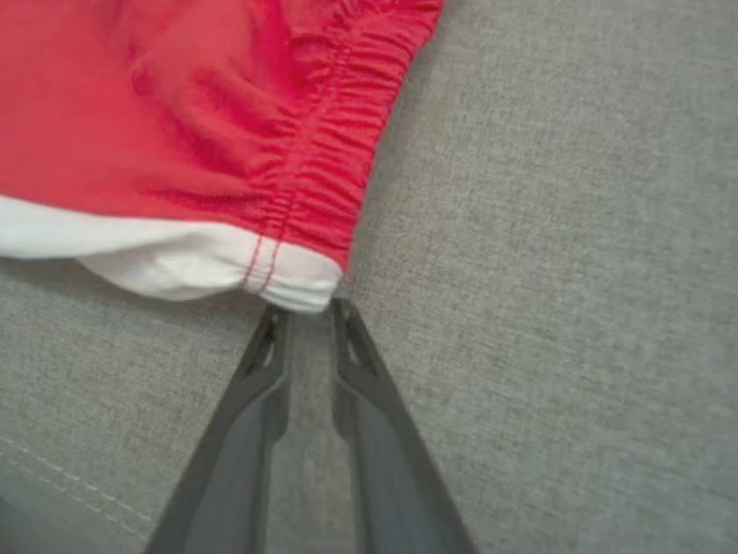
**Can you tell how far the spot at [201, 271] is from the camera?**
The camera is 8.3 cm from the spot at [201, 271].

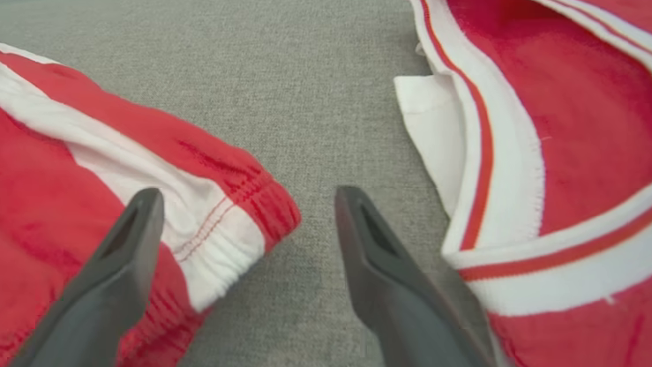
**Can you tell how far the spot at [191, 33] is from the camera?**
The camera is 24.1 cm from the spot at [191, 33].

